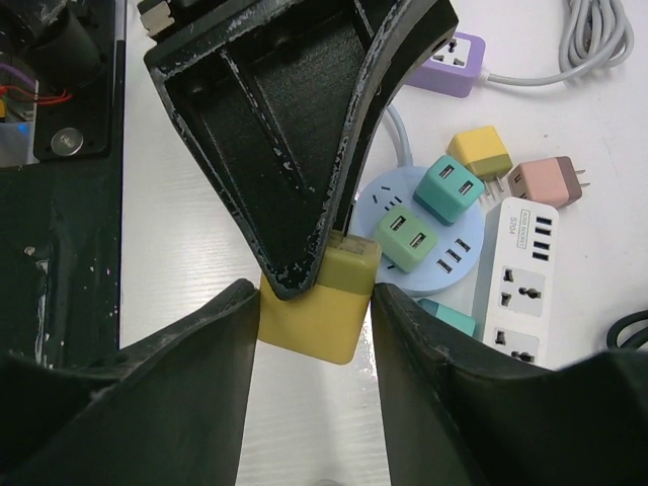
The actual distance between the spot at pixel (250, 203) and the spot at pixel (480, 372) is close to 84 mm.
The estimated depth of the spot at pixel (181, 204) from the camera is 358 mm.
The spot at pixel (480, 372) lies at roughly 64 mm from the camera.
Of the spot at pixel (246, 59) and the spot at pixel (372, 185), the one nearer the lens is the spot at pixel (246, 59).
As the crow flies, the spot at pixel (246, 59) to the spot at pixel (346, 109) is 33 mm.
